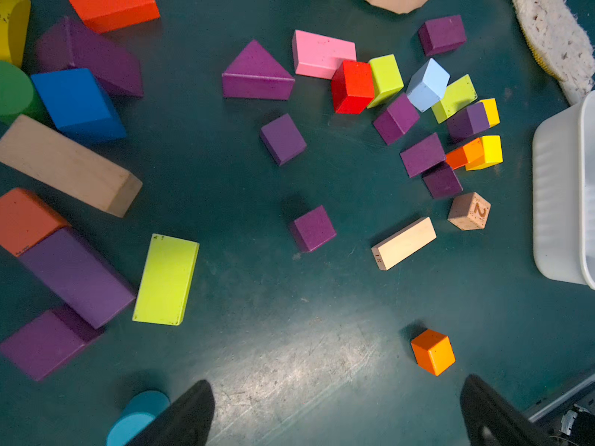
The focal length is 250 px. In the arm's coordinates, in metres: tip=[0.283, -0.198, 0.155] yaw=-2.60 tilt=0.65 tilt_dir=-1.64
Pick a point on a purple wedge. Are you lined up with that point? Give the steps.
Purple wedge: pixel (257, 74)
Going straight down, the gripper lands at: (272, 310)
Gap right in the picture ≈ -0.020 m
Gap up in the picture ≈ 0.178 m
Picture right, in the arm's axes = (cos(yaw), sin(yaw)) = (cos(-2.60), sin(-2.60)) = (-0.857, -0.516)
Picture up, in the arm's axes = (-sin(yaw), cos(yaw)) = (0.516, -0.857)
Move = gap right · picture right + gap up · picture up = -0.020 · (-0.857, -0.516) + 0.178 · (0.516, -0.857) = (0.109, -0.142) m
New position = tip + move = (0.283, -0.198) + (0.109, -0.142) = (0.392, -0.340) m
Length of the move = √(0.109² + (-0.142)²) = 0.179 m
Lined up (within 0.02 m)? 0.179 ≥ 0.02, so no
